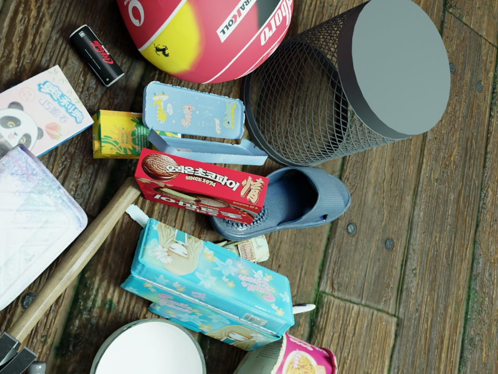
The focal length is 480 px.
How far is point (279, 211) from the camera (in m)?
0.69
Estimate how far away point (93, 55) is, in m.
0.63
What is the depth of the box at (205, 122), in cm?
67.6
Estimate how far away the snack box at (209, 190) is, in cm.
61.6
